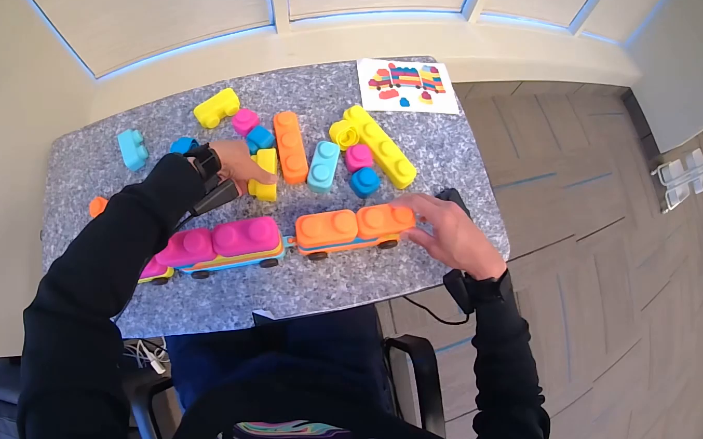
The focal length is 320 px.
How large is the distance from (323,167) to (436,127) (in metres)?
0.27

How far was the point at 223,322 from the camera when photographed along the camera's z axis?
495mm

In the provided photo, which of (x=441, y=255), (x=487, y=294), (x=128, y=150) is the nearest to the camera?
(x=487, y=294)

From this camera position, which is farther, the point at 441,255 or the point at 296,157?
the point at 296,157

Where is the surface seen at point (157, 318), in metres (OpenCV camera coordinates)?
(-0.344, 0.184, 0.481)

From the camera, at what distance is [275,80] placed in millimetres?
619

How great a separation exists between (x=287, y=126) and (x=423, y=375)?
1.657 ft

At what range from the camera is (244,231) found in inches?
15.79

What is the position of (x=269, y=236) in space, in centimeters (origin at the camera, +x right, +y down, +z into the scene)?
(-10.9, 2.4, 41.8)

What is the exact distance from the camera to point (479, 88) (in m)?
1.54

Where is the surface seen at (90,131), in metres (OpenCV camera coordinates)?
(-0.605, -0.211, 0.543)

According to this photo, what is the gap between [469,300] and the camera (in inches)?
17.36

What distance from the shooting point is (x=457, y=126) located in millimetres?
641

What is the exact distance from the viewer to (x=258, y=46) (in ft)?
3.50

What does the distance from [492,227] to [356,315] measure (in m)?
0.33

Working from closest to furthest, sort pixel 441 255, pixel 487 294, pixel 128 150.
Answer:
pixel 487 294 < pixel 441 255 < pixel 128 150

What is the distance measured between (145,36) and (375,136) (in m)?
1.11

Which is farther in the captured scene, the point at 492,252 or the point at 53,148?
the point at 53,148

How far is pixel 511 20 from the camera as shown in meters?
1.28

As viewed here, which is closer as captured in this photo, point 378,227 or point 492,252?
point 492,252

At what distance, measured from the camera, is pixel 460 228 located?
41.3cm

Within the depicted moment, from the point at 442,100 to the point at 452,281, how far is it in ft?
1.33

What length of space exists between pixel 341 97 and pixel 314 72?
8.6 cm
